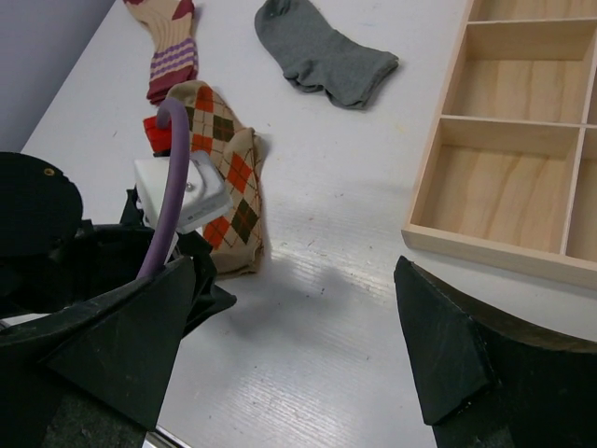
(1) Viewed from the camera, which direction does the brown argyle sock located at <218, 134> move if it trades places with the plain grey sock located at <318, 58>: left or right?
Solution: right
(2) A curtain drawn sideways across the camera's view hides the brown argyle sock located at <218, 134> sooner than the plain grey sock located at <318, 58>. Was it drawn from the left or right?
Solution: left
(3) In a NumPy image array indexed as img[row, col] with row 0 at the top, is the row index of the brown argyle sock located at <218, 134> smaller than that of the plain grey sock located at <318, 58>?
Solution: no
